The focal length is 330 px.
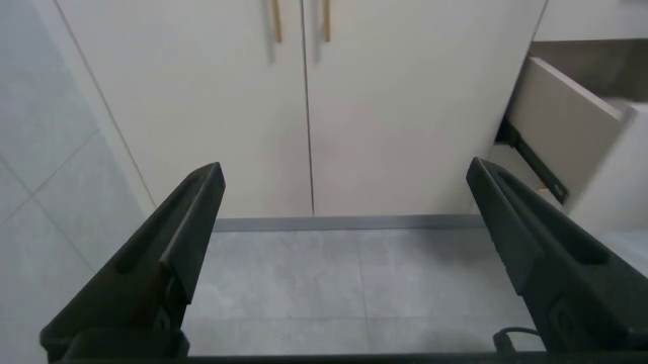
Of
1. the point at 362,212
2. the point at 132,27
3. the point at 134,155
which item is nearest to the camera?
the point at 132,27

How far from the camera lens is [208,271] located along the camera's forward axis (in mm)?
916

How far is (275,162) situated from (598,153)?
608 mm

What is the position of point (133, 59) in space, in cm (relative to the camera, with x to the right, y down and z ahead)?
(-35.4, -23.6, 61.5)

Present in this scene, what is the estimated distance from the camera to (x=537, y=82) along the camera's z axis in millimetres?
627

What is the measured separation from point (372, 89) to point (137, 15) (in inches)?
17.46

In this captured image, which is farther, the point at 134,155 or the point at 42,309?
the point at 134,155

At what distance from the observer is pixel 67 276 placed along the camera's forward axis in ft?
1.969

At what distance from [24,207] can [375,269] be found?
0.770 m

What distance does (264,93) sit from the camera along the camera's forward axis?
2.201ft

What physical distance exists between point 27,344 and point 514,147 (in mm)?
974

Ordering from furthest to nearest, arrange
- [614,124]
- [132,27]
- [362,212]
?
[362,212]
[132,27]
[614,124]

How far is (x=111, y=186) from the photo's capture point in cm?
74.0

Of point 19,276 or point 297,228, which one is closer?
point 19,276

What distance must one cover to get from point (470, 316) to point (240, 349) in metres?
0.563

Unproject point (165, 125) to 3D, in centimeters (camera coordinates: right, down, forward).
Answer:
(-33.9, -12.9, 71.3)

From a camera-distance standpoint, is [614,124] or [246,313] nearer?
[614,124]

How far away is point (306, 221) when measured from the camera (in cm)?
101.1

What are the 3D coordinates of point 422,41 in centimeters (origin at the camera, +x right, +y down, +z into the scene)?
(18.5, -26.5, 60.9)

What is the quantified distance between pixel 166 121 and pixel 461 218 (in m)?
0.856

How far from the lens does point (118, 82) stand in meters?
0.644

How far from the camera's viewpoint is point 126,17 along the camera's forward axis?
56.7 centimetres

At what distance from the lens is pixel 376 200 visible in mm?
888
